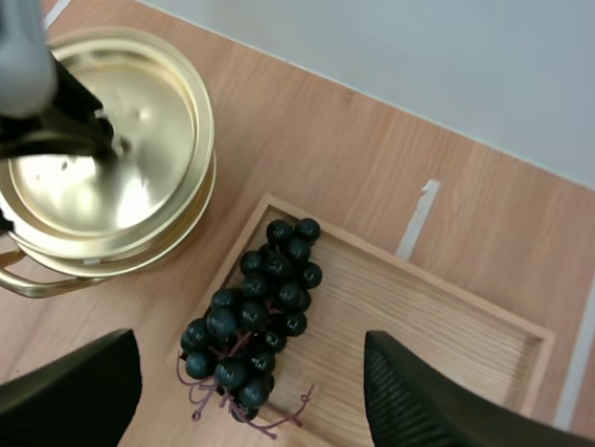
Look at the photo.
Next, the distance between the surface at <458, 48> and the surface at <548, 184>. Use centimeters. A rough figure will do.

About 16 centimetres.

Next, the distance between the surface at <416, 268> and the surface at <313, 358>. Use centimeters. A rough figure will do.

About 11 centimetres.

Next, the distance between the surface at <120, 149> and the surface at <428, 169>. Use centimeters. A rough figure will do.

About 27 centimetres.

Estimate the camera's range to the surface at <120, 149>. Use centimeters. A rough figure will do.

Estimated at 30 centimetres.

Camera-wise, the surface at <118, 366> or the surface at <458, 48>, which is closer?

Looks like the surface at <118, 366>.

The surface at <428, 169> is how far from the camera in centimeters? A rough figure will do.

The surface at <428, 169> sits about 39 centimetres away.

